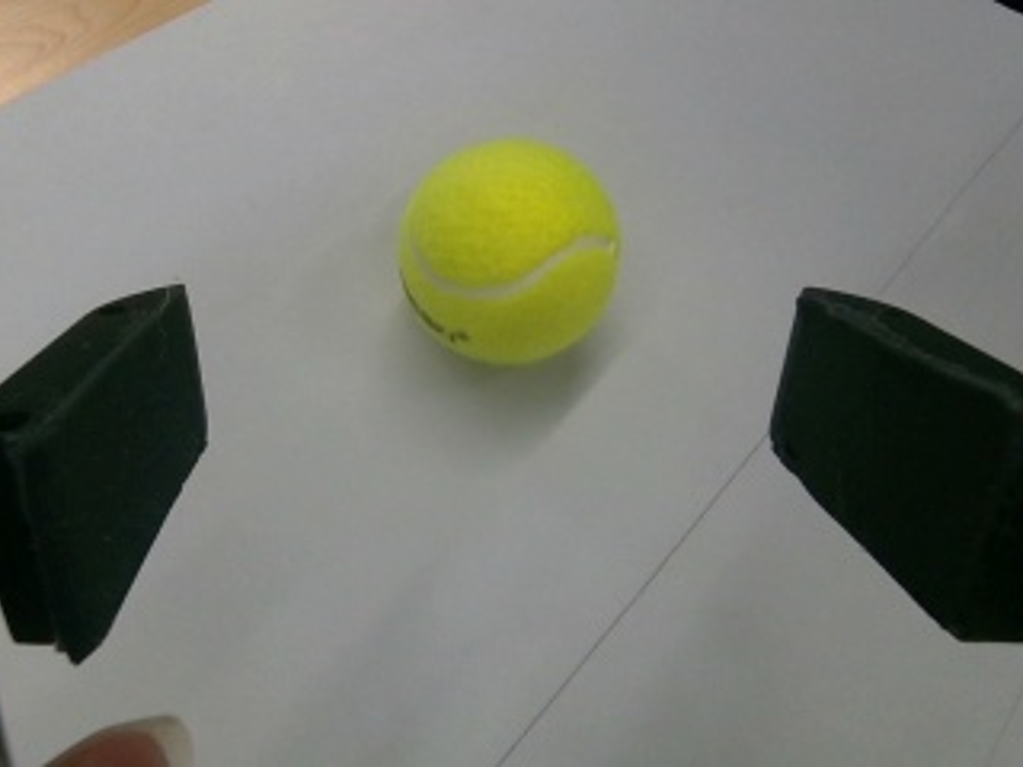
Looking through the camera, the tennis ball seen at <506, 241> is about 180 mm away.
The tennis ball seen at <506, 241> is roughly 61 mm across.
